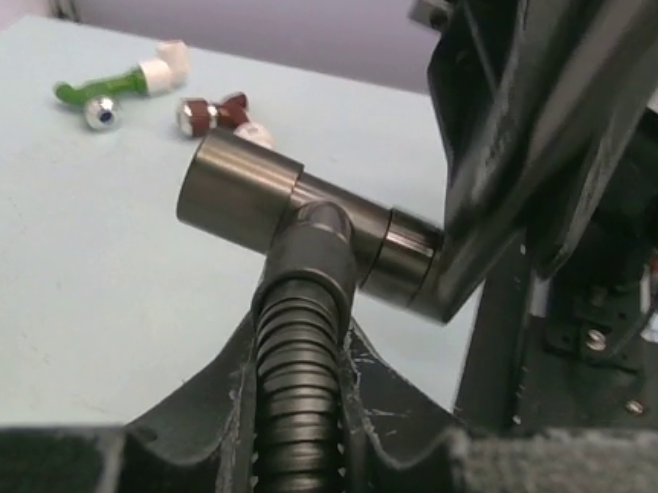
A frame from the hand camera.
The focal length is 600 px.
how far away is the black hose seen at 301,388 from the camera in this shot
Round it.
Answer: 4 inches
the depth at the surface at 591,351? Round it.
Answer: 17 inches
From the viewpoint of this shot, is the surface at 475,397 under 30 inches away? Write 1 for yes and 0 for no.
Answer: 1
